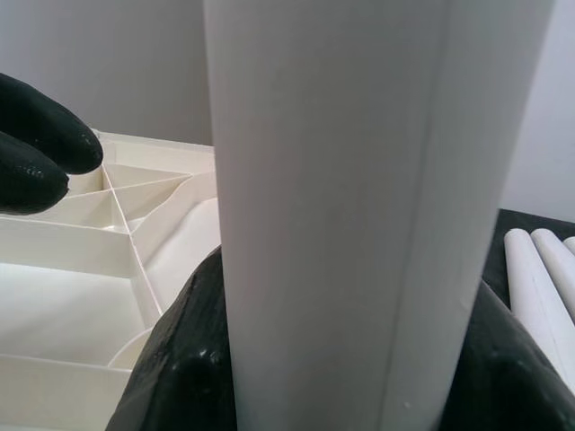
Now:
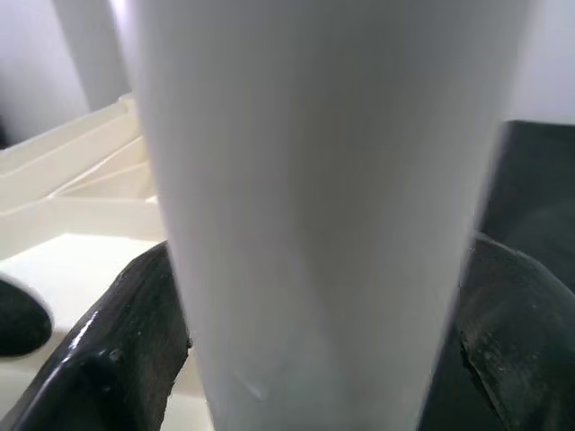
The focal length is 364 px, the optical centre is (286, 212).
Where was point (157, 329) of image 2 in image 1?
on the gripper
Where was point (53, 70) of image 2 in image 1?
out of view
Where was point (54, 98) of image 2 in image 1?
out of view
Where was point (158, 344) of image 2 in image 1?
on the gripper
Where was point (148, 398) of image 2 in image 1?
on the gripper
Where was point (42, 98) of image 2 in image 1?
out of view
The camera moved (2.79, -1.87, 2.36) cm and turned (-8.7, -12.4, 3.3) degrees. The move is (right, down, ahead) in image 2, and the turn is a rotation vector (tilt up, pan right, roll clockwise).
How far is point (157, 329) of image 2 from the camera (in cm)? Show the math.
In image 1: it moves with the camera, so can't triangulate
Depth ≈ 6.4 cm
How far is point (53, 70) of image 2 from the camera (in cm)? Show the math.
In image 1: out of view, so can't triangulate
Depth ≈ 79.7 cm
